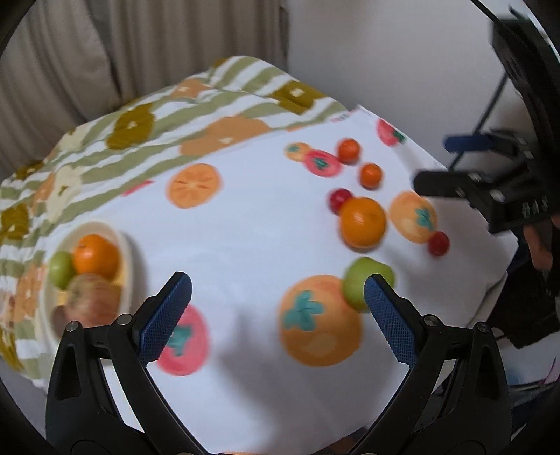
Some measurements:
[request] Which has more distance from the camera: the point at (137, 150) or the point at (262, 382)?
[reply] point at (137, 150)
[request] How far is the point at (214, 232) from where the picture was taken in cm? Digits only.
[reply] 25
[request] I need to know which of the point at (299, 302) and the point at (197, 118) is farther from the camera.
[reply] point at (197, 118)
[request] The point at (419, 130) is how far from the camera in cm? Digits only.
[reply] 65
[request] Need depth of the point at (403, 374) from the camera. Give it in cm. Digits only.
[reply] 15
[request] How long would a straight line from the point at (419, 130) to the point at (214, 232) be in cm? Digits only.
[reply] 80
